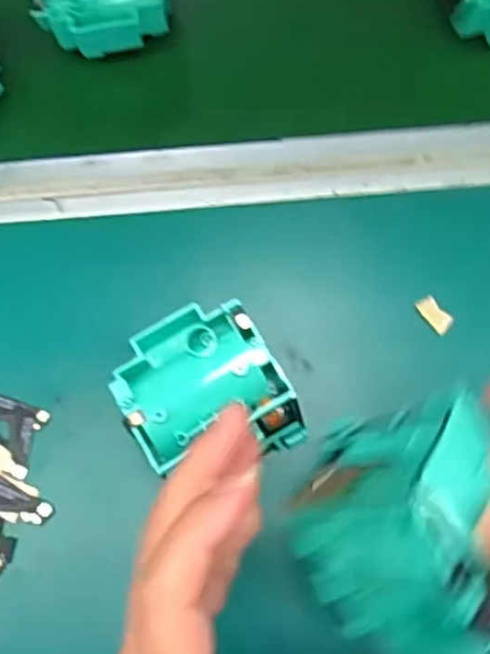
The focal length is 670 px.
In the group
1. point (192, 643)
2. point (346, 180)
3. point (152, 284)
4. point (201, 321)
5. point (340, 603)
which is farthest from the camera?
point (152, 284)

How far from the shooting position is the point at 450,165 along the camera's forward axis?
38.1 cm

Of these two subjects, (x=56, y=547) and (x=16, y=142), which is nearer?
(x=56, y=547)

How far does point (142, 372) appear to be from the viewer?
31.9cm

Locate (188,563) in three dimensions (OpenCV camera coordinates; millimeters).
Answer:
(-16, 66, 185)

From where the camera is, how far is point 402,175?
0.378m

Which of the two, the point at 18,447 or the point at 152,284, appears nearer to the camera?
the point at 18,447

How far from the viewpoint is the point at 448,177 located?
1.244 feet

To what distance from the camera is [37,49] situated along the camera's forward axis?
414 millimetres

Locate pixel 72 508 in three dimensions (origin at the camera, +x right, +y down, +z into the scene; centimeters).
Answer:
(-8.8, 9.2, 33.8)

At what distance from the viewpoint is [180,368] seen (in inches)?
12.57

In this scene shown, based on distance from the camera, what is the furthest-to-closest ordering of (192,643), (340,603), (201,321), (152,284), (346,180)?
(152,284) > (346,180) > (201,321) > (340,603) > (192,643)

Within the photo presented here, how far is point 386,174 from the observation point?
377mm

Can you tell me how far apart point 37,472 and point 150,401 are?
7.9 centimetres

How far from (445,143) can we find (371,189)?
0.050 metres

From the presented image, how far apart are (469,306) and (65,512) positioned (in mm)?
245

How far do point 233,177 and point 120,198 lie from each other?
65mm

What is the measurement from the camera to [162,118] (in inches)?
17.11

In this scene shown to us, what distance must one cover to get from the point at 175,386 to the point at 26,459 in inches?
3.68

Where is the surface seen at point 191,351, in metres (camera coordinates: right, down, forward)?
(-0.025, 0.012, 0.322)

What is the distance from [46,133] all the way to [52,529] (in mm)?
243

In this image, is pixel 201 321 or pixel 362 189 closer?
pixel 201 321

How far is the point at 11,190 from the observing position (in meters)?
0.383
